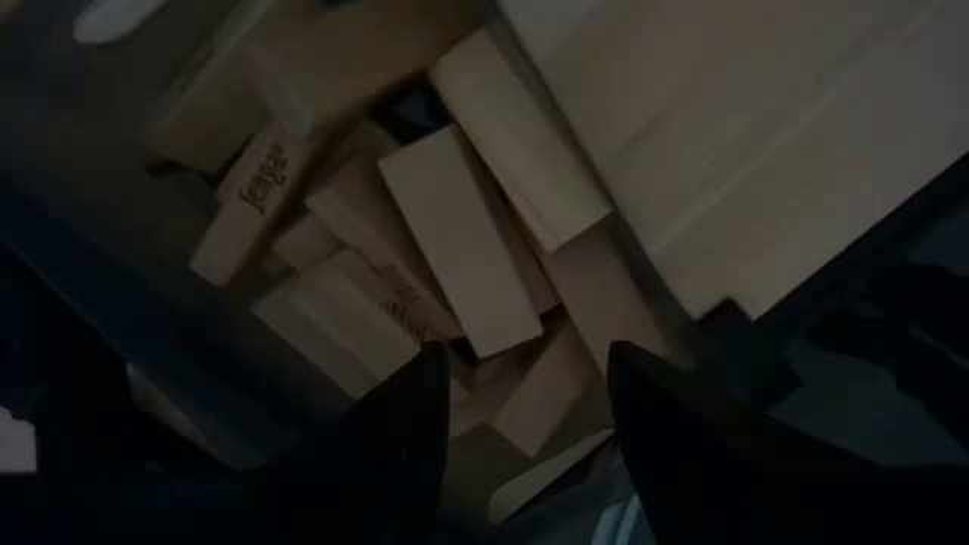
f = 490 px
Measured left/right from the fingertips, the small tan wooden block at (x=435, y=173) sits 3 cm to the left.
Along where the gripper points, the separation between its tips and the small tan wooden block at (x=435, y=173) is 5 cm.
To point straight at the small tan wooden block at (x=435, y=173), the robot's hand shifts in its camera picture up.
